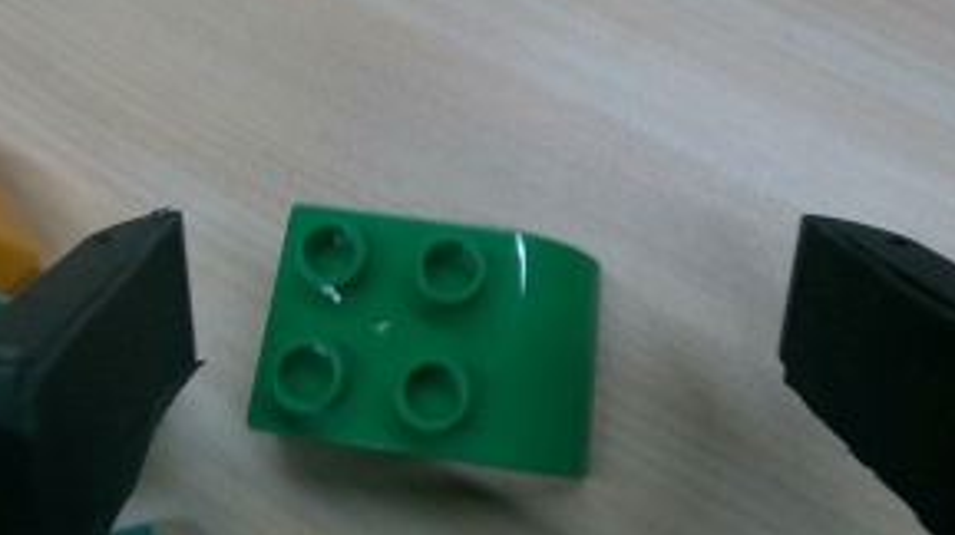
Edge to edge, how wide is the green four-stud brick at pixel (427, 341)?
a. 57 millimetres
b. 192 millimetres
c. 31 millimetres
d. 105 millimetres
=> c
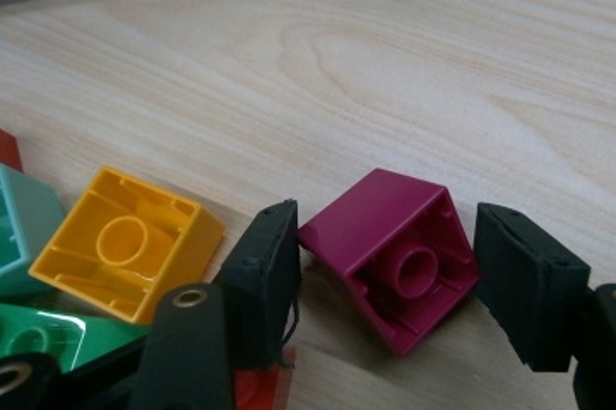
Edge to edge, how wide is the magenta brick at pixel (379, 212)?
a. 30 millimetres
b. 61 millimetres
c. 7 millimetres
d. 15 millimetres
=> a
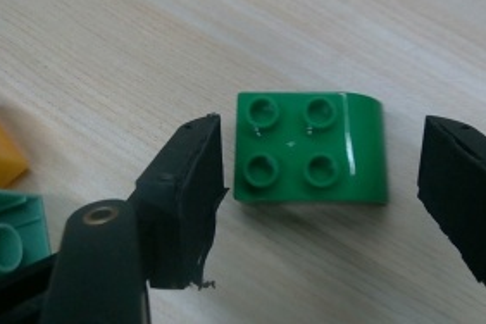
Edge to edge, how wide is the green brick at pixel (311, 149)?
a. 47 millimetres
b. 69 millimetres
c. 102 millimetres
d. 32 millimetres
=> d
